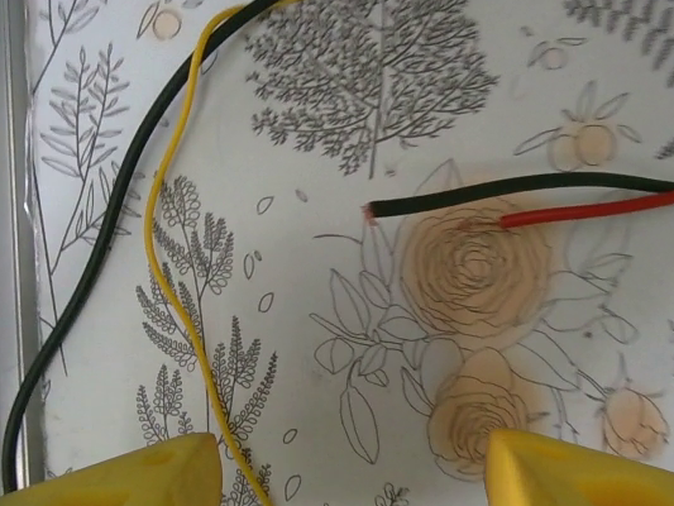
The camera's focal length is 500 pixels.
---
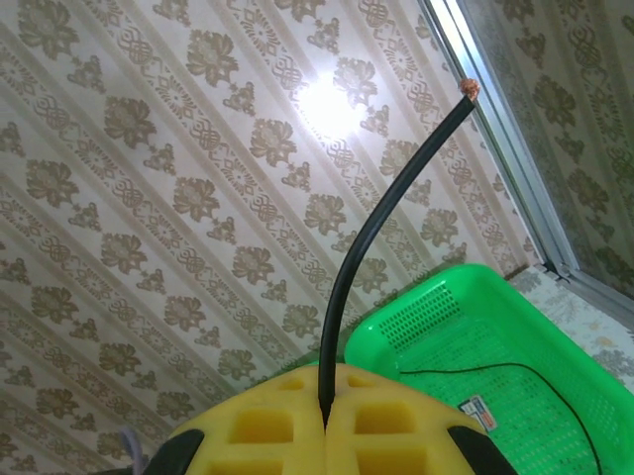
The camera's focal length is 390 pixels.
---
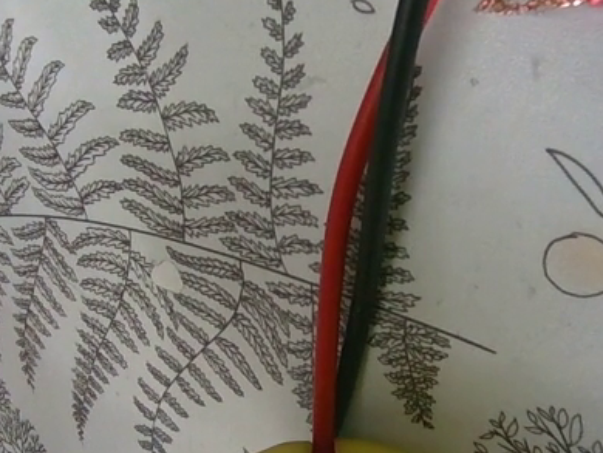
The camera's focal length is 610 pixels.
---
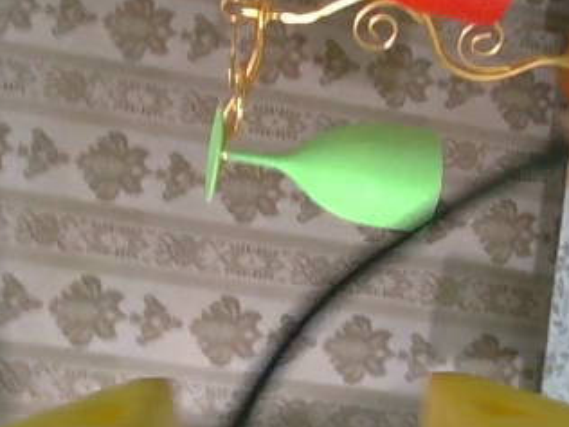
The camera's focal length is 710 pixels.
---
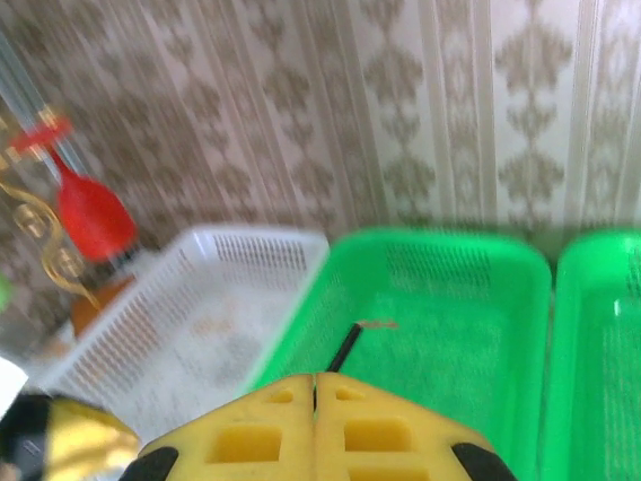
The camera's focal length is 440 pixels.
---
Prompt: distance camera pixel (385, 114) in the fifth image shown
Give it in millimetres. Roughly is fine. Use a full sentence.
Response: Seen from the camera, pixel (385, 114) in the fifth image shown lies at a depth of 527 millimetres.

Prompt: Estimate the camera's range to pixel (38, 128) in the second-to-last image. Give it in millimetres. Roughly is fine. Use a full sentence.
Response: Seen from the camera, pixel (38, 128) in the second-to-last image lies at a depth of 679 millimetres.

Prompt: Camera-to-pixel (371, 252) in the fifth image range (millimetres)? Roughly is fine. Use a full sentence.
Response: The distance from the camera to pixel (371, 252) in the fifth image is 600 millimetres.

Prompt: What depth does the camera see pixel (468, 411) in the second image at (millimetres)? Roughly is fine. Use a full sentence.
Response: Pixel (468, 411) in the second image lies at roughly 527 millimetres from the camera.

